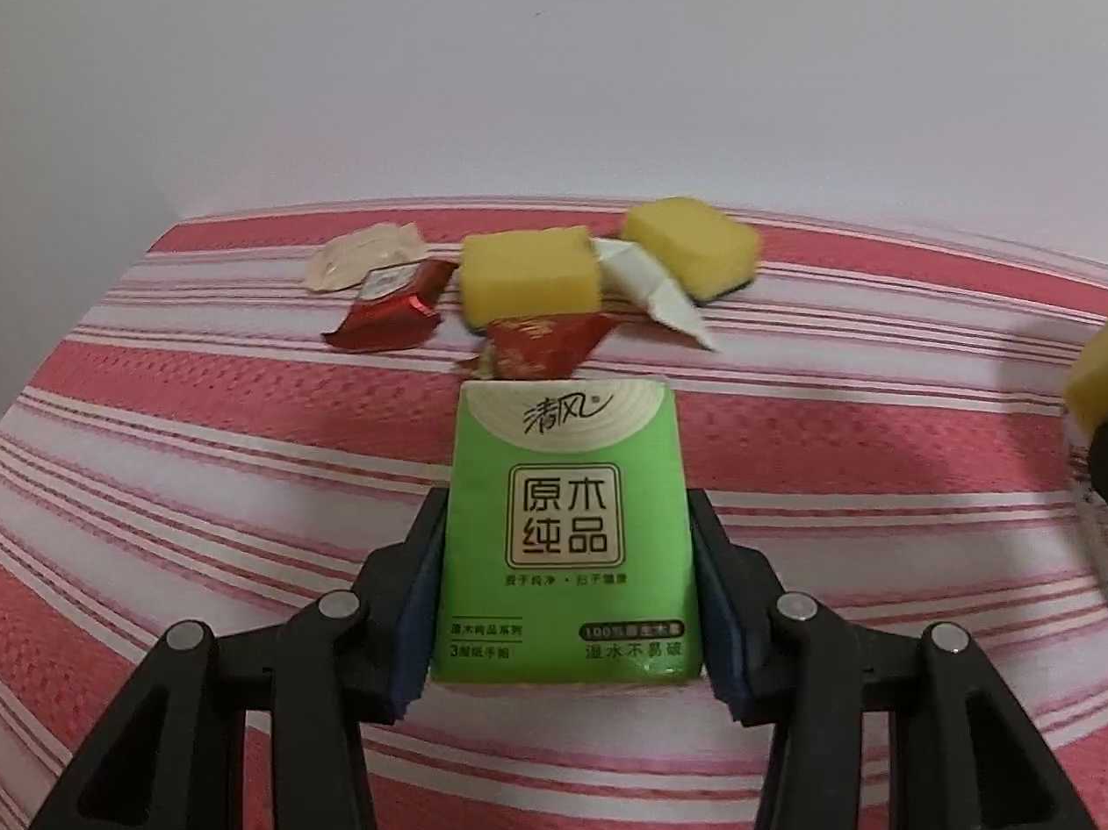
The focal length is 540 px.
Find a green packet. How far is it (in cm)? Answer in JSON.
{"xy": [569, 555], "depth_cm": 9.0}
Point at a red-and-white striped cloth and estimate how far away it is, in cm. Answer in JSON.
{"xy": [194, 461], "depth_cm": 20.9}
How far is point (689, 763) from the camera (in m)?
0.120
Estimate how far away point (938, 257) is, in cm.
32.2
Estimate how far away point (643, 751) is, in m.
0.125
